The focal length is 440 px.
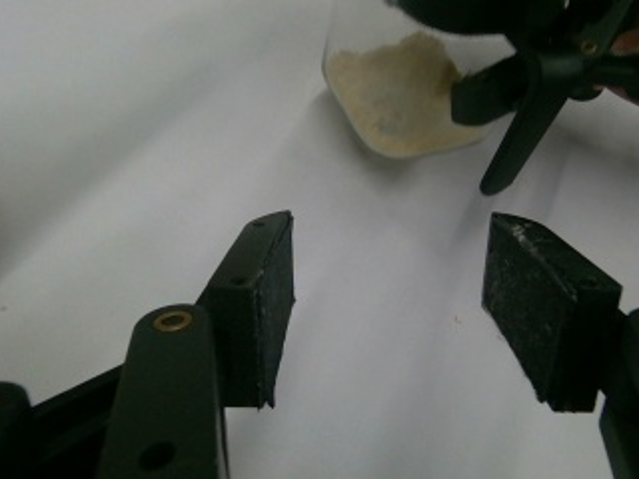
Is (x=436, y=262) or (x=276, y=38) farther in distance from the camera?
(x=276, y=38)

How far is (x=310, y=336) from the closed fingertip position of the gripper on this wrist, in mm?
70

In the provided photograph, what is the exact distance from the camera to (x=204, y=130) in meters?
0.196

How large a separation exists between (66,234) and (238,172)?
0.227ft

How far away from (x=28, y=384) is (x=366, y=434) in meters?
0.111

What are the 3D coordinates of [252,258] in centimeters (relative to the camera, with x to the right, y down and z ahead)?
(-1.3, 0.4, 8.4)

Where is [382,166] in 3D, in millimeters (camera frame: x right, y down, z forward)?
(32, -37, 217)

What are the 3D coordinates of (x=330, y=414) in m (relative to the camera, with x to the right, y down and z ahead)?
(0.004, 0.063, 0.157)

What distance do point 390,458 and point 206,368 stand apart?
0.119 m

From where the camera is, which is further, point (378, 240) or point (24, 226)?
point (378, 240)

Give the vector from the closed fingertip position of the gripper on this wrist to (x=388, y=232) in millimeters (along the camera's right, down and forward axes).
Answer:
(15, -5, 90)

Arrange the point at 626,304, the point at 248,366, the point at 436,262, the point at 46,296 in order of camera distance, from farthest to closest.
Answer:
the point at 626,304, the point at 436,262, the point at 46,296, the point at 248,366

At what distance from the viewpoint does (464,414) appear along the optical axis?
171 mm

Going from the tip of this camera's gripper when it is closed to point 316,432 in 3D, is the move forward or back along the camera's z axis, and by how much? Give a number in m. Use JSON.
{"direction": "forward", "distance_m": 0.042}

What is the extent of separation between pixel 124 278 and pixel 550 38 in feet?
0.585

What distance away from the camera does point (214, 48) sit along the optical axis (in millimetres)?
221

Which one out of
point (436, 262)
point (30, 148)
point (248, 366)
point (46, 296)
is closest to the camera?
point (248, 366)

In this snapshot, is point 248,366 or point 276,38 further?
point 276,38

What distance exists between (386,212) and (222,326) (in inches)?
5.52

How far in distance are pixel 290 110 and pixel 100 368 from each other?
14.0 cm

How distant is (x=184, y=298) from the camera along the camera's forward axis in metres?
0.161

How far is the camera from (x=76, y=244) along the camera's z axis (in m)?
0.159

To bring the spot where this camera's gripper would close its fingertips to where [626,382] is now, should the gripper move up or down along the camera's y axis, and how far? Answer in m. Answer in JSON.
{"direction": "down", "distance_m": 0.021}

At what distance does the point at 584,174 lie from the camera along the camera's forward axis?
0.263 meters

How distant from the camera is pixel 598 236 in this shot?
0.795 ft

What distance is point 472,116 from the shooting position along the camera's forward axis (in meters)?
0.171

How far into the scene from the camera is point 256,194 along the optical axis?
0.621 feet
